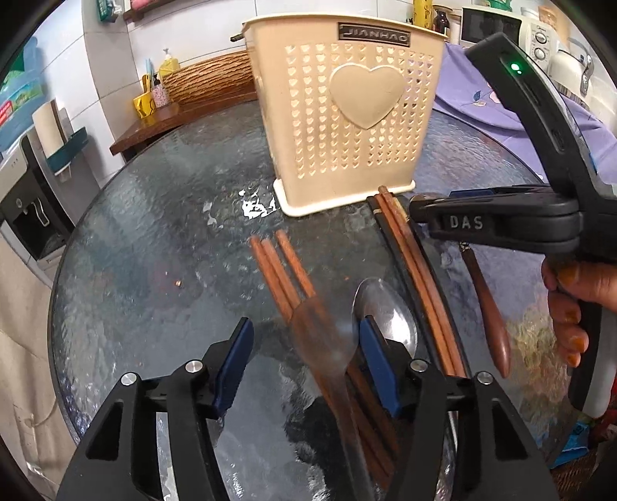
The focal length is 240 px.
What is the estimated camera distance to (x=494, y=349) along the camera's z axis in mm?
107

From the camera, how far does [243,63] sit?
20.50 inches

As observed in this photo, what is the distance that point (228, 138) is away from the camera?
33.3 cm

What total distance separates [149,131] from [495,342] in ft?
2.878

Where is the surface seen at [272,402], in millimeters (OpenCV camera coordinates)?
(-19, 78, 111)

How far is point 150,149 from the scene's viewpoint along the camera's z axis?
0.369 m

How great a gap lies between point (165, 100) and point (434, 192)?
1059 mm

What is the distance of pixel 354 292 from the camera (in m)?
0.142

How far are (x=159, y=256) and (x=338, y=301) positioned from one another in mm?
159

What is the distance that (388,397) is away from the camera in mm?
67

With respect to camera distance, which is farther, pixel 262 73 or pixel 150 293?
pixel 150 293

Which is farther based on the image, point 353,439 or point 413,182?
point 413,182

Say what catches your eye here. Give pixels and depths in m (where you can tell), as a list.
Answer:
- blurred steel spoon (319, 339): 0.122 m
- wicker basket (208, 80): 0.515 m
- beige heart-pattern utensil holder (347, 115): 0.135 m
- round glass table (154, 251)
- water dispenser (30, 185)

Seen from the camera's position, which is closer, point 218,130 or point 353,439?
point 353,439

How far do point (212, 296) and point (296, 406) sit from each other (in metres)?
0.093

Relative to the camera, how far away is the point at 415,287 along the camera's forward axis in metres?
0.143

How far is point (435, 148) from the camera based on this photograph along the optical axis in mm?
279

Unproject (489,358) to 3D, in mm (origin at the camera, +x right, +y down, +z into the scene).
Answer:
(119, 65, 110)
